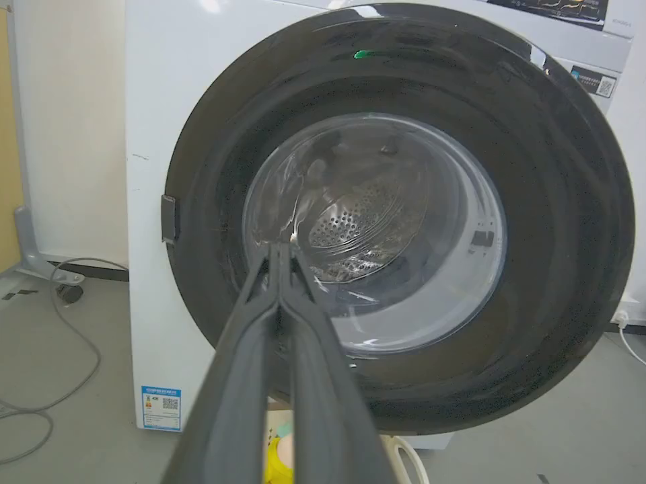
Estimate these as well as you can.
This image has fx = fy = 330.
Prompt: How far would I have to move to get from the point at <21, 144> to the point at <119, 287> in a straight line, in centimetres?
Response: roughly 51.1 cm

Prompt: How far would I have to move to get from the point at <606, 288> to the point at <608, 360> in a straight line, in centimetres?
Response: roughly 114.8 cm

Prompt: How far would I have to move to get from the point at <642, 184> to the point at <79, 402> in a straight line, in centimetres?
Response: roughly 162.7 cm

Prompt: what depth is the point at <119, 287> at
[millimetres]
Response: roughly 1016 mm

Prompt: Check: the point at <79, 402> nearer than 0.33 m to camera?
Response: no

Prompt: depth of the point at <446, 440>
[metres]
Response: roughly 0.693 m

